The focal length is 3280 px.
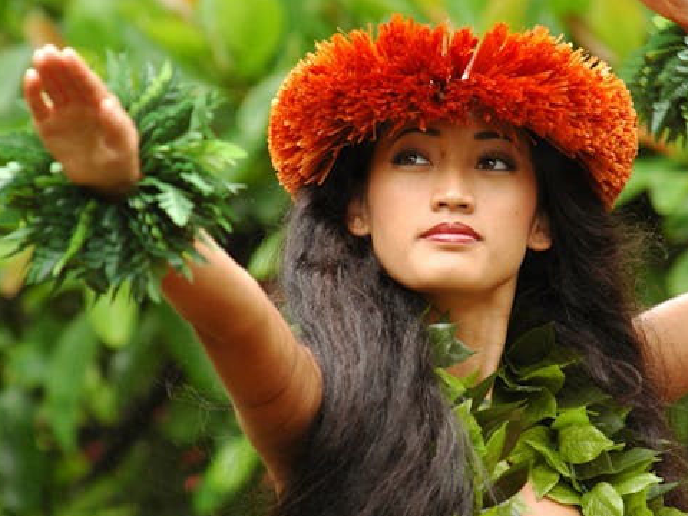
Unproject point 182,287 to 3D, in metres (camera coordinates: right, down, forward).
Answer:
(-0.15, 0.03, 3.12)

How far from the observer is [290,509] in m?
3.62

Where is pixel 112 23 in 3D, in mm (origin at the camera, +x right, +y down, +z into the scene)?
(-499, -505, 7063)

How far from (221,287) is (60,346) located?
14.1 feet

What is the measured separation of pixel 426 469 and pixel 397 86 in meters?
0.48

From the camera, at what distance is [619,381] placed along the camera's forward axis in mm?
4301

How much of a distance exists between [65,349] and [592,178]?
10.9ft

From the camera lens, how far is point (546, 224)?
4.26 meters

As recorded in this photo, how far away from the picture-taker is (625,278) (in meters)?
4.47

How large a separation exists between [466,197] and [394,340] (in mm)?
219

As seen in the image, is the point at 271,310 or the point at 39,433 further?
the point at 39,433

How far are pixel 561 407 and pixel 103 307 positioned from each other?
2.93m

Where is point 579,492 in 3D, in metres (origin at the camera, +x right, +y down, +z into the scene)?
(0.29, 0.29, 4.08)

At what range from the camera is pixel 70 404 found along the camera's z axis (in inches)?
292

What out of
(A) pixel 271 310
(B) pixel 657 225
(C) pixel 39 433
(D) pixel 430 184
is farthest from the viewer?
(C) pixel 39 433

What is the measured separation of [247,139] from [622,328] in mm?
2503

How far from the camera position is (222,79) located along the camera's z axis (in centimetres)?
716

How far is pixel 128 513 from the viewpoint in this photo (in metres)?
8.28

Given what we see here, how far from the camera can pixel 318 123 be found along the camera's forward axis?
3.88 m

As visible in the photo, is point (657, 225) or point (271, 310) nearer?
point (271, 310)

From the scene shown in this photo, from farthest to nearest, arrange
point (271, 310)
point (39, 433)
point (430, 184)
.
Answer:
point (39, 433) → point (430, 184) → point (271, 310)

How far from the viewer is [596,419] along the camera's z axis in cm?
421
